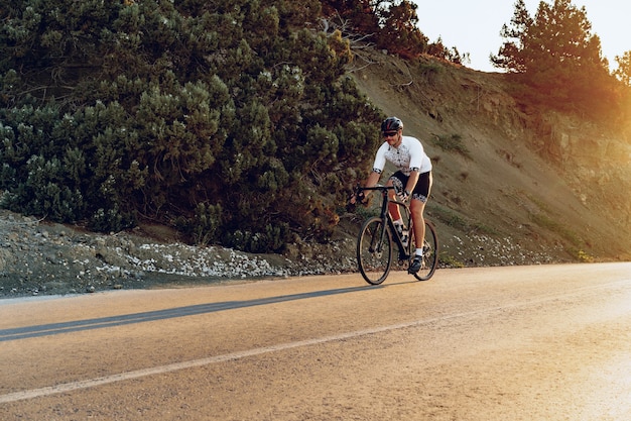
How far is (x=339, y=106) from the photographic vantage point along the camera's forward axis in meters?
14.5

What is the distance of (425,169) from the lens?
34.0 feet

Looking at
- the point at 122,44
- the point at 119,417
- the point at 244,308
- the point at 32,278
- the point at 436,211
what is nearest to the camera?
the point at 119,417

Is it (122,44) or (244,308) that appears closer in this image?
(244,308)

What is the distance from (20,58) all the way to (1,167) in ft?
8.74

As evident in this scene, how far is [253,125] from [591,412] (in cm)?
977

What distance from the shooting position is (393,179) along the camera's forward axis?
10.3 metres

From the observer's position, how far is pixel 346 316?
717 centimetres

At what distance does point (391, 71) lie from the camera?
30953 mm

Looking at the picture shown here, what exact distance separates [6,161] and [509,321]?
9.11 meters

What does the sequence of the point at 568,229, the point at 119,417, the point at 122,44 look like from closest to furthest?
the point at 119,417, the point at 122,44, the point at 568,229

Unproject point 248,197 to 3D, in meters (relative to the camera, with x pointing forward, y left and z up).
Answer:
(13.48, 1.23, 0.24)

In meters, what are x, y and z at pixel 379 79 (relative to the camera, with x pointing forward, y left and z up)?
(30.16, -2.62, 5.36)

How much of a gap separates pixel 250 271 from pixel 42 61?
19.8 ft

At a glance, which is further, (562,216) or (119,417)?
(562,216)

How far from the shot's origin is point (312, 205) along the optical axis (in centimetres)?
1364

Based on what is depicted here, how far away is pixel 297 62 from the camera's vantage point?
14555mm

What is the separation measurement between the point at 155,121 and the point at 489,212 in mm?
17414

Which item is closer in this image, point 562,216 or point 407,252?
point 407,252

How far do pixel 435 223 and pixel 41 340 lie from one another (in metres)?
16.2

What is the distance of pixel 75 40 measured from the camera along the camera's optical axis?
45.3 feet

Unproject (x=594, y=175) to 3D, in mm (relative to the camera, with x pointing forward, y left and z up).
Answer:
(38000, -14363, 1818)

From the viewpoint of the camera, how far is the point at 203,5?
14469 millimetres
